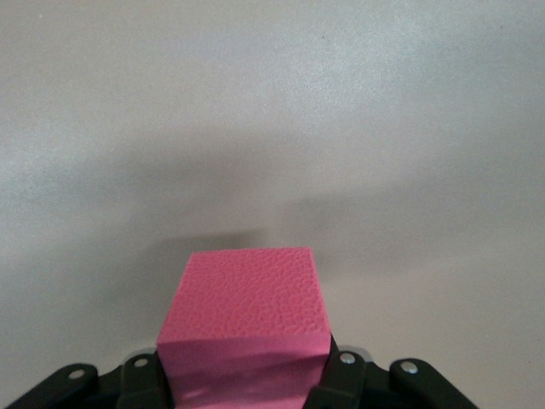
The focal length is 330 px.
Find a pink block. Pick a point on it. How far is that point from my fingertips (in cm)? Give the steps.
Where the fingertips would meet: pixel (252, 325), depth: about 16.4 cm
Pink block: pixel (244, 340), depth: about 11.0 cm
Forward = object depth - fingertip depth = 11.0 - 16.4 = -5.4 cm
Right of the fingertips: about 0.1 cm
Down from the fingertips: about -1.5 cm
Distance = sqrt(forward^2 + right^2 + down^2) = sqrt((-5.4)^2 + 0.1^2 + (-1.5)^2) = 5.6 cm
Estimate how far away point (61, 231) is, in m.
0.230
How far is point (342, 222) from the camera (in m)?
0.238
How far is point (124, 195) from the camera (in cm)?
22.5
